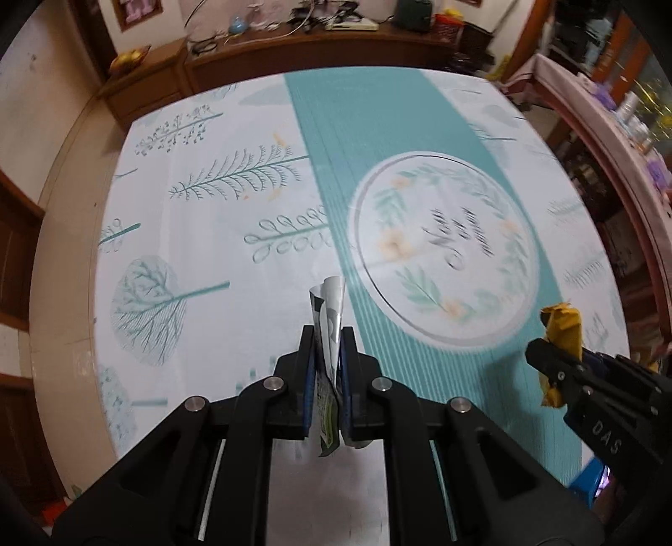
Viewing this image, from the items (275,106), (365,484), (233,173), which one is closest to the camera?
(365,484)

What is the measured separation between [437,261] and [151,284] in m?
0.24

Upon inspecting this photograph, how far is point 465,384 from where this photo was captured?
16.1cm

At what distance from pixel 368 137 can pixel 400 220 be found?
107 millimetres

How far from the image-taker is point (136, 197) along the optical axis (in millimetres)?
223

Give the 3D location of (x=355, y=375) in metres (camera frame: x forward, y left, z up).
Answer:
(0.078, -0.008, -0.036)

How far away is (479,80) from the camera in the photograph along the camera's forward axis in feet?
1.14

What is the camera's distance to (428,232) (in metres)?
0.21

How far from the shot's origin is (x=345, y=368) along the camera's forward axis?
0.268ft

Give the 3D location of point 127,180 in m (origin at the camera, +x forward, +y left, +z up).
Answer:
(0.234, 0.251, 0.105)

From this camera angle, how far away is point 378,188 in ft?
0.73

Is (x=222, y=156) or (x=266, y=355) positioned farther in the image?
(x=222, y=156)

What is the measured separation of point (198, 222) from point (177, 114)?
219 millimetres

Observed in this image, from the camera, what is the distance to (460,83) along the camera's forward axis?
1.077 ft

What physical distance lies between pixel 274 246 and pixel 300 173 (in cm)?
7.8

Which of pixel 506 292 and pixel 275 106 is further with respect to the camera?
pixel 275 106

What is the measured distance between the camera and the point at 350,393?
0.07 meters
